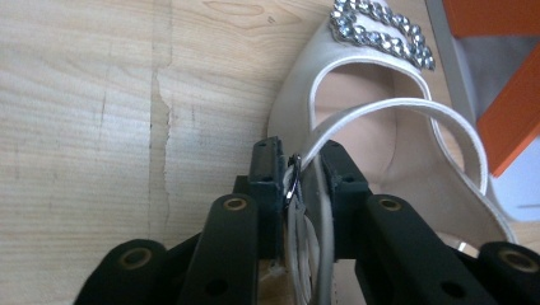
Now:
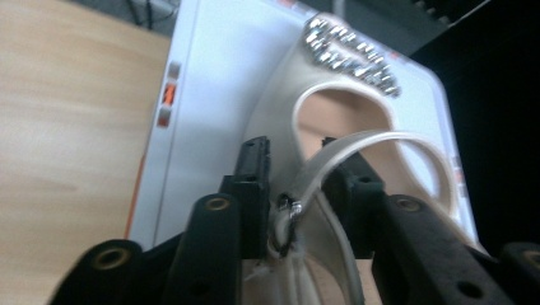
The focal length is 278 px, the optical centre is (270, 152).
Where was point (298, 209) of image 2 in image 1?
moved
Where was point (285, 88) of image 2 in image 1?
moved
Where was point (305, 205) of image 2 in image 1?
moved
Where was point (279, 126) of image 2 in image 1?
moved
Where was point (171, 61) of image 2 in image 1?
out of view
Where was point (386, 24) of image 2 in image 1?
out of view
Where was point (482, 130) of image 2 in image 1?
out of view
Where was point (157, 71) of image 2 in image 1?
out of view
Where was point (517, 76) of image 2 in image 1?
out of view
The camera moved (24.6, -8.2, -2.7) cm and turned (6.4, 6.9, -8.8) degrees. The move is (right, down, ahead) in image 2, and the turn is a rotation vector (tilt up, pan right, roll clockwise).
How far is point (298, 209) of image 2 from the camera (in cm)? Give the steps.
Match in image 1: it moved, so can't triangulate
Estimated depth ≈ 8.2 cm
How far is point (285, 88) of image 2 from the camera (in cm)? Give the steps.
Match in image 1: it moved, so can't triangulate
Estimated depth ≈ 12.4 cm
